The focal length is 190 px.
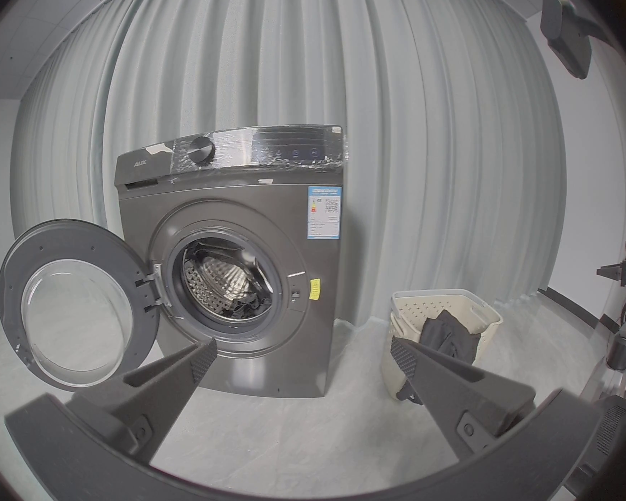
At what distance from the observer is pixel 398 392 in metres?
0.486

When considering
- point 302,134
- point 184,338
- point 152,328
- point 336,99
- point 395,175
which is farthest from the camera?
point 395,175

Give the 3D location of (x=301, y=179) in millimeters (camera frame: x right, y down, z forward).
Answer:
(-22, -144, 362)

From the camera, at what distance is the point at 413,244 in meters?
0.858

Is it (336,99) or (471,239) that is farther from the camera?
(471,239)

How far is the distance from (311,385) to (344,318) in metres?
0.528

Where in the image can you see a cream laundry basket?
[483, 313]

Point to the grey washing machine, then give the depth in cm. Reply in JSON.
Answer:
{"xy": [242, 187], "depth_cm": 35.9}

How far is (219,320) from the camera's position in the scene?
534mm

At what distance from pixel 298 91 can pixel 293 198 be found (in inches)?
27.32

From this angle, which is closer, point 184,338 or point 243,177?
point 243,177

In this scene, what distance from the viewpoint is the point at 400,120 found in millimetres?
730

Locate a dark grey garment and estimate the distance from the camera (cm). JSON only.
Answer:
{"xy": [447, 335], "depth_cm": 40.6}

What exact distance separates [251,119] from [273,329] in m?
0.885

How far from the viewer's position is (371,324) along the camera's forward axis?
1031mm

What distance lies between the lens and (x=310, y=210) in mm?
383

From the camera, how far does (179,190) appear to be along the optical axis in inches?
13.83

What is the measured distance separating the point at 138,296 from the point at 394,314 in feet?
2.575

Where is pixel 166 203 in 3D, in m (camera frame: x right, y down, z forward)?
(-0.347, -0.111, 0.359)

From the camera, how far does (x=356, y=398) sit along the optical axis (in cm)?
59.4
